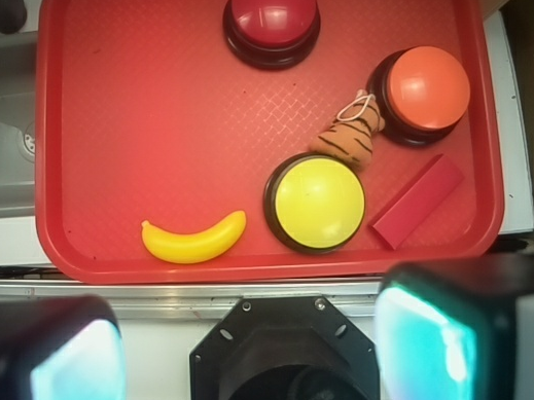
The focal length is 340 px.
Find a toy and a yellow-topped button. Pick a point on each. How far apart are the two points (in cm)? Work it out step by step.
Toy: pixel (351, 137), depth ≈ 26.4 cm
Yellow-topped button: pixel (317, 202), depth ≈ 26.5 cm
Offset across the image ≈ 5.7 cm
Depth offset = 26.5 − 26.4 = 0.1 cm
Total distance = √(offset across the image² + depth offset²) = √(5.7² + 0.1²) = 5.7 cm
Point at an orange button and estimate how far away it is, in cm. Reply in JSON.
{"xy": [427, 89], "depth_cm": 27.0}
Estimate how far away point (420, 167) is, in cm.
30.3
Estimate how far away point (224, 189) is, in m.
0.30
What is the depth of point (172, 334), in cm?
28.8
